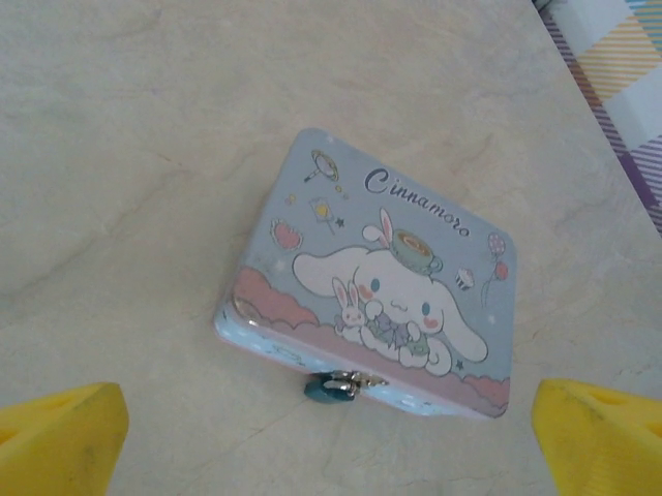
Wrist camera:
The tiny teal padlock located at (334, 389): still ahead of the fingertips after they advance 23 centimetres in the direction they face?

Nope.

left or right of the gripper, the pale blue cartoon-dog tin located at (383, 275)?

Right.

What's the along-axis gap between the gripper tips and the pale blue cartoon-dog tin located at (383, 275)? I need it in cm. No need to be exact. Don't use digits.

Thirteen centimetres.

